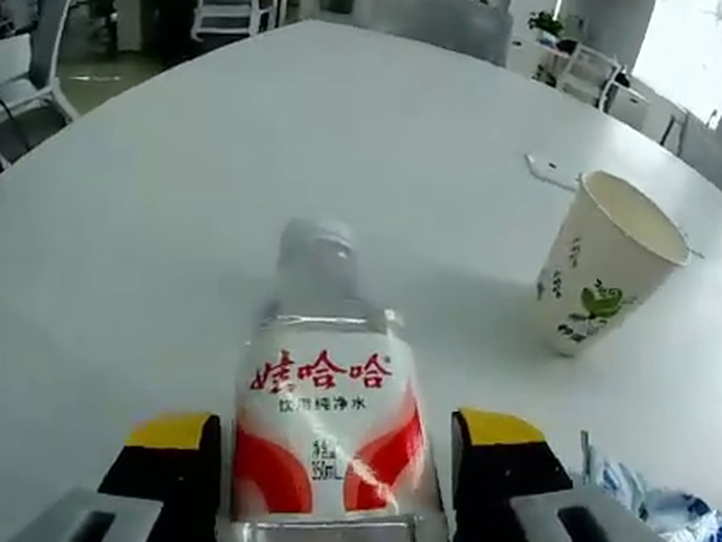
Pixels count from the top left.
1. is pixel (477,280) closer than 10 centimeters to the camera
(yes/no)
no
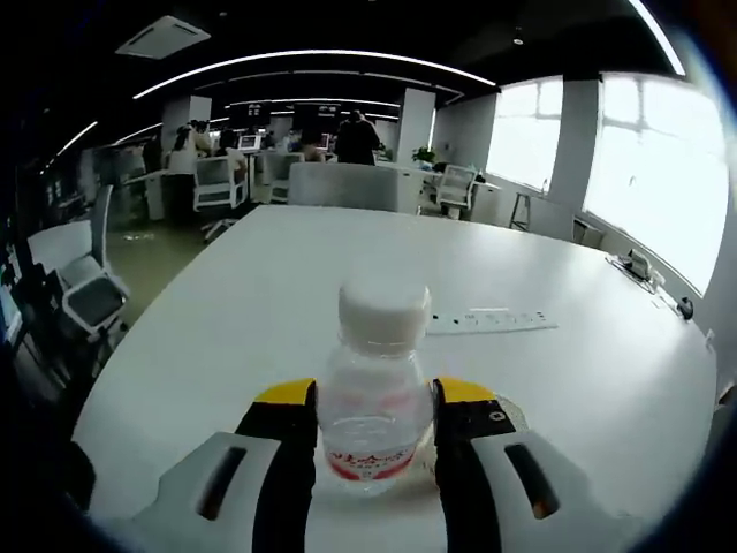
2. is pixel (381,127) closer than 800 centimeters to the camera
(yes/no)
yes
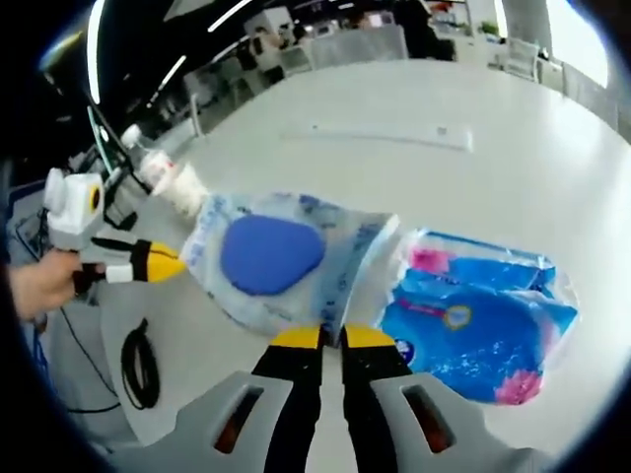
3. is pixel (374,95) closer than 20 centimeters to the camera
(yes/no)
no
